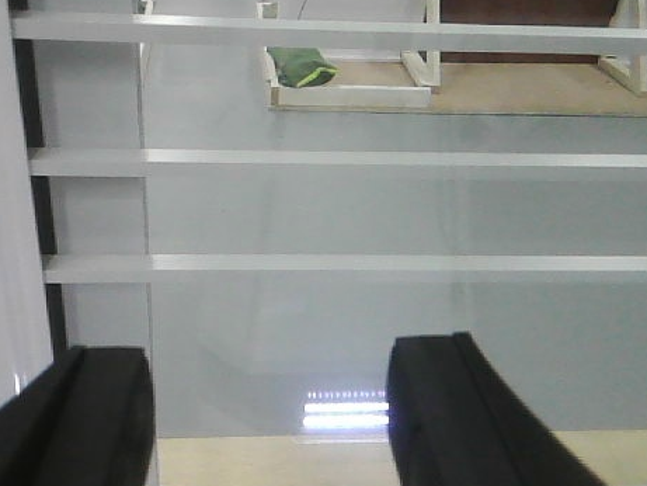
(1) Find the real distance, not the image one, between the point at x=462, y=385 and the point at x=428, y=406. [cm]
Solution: 0.7 centimetres
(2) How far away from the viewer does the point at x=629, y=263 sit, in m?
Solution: 0.403 metres
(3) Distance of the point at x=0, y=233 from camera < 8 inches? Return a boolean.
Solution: false
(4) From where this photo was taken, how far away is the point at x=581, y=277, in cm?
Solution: 40.1 centimetres
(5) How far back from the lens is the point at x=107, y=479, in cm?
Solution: 8.5 centimetres
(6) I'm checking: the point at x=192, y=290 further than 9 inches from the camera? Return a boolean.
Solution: true
